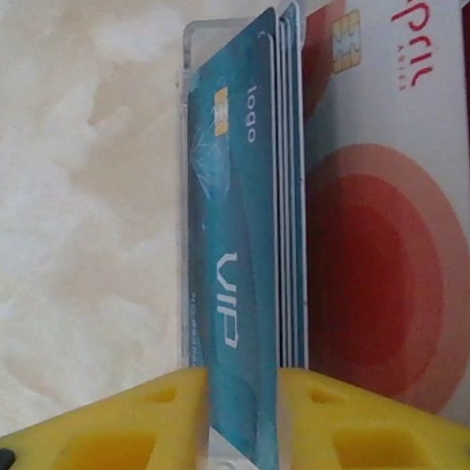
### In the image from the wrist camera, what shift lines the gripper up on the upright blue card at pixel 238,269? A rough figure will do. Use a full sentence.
In the wrist camera view, aligning the jaws with the upright blue card at pixel 238,269 takes a move of 0.00 meters to the left and 0.01 meters up.

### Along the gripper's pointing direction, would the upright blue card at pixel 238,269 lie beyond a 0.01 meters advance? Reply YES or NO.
YES

